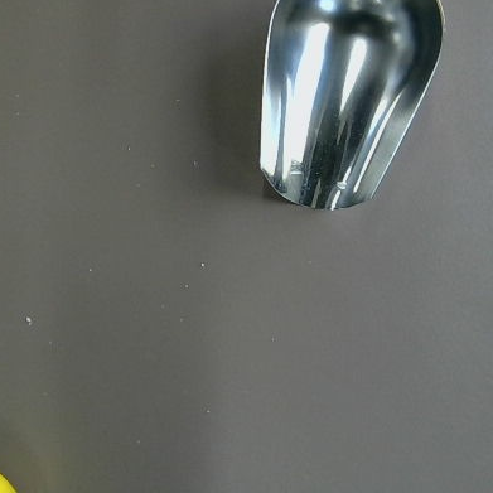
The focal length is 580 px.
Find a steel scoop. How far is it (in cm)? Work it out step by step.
Location: (354, 35)
Endpoints: (268, 34), (438, 59)
Apparent span = sqrt((438 - 268)**2 + (59 - 34)**2) = 172 px
Actual span ~ 9.5 cm
Depth = focal length * actual span / apparent span = 580 * 9.5 / 172 = 32.0 cm
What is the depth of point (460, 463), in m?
0.330
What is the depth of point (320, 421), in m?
0.339
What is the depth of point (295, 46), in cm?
34.0
